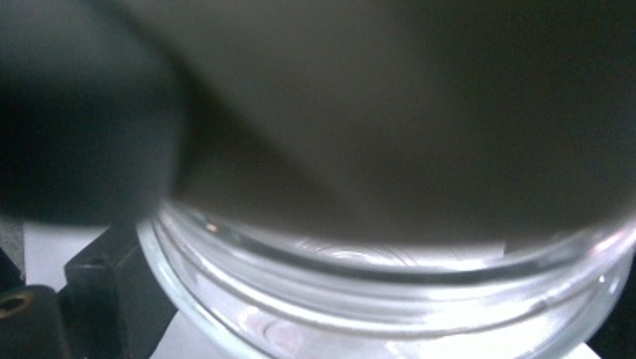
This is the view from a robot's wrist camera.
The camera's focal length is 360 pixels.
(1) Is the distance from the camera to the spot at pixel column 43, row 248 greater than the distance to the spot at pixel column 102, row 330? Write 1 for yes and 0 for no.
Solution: 1
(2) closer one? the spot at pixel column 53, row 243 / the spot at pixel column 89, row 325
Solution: the spot at pixel column 89, row 325
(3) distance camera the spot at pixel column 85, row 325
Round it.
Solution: 0.06 m
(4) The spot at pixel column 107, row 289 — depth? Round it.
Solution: 0.06 m
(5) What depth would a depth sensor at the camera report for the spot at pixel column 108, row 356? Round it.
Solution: 0.07 m
